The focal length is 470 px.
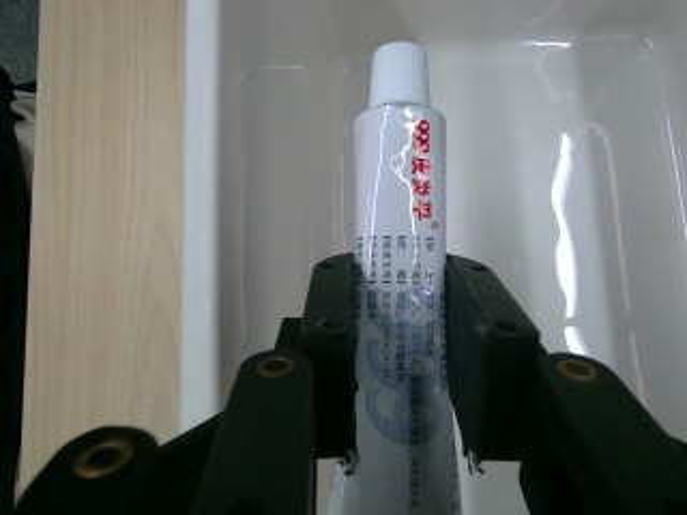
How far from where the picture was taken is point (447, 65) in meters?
0.229

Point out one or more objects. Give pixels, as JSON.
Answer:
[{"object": "white tube", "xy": [402, 215]}]

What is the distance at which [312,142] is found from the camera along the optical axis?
0.231m

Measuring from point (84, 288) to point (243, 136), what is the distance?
4.31 inches

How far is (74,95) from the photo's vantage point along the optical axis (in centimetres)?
24.9

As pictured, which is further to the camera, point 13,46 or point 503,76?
point 13,46

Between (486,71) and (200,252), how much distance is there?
6.50 inches

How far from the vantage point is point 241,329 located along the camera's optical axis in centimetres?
22.1

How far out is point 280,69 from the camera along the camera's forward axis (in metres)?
0.239

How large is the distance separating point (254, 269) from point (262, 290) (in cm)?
1.1

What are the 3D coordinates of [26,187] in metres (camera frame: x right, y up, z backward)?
(-0.213, 0.047, -0.316)

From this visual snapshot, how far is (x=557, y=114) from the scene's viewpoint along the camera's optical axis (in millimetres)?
219

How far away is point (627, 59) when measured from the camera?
0.219 meters

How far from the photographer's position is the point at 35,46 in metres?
1.036

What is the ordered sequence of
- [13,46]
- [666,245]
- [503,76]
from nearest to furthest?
[666,245], [503,76], [13,46]

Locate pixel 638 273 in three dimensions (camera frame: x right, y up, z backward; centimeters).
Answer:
(13.1, -0.7, -20.4)

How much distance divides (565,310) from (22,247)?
0.319 meters
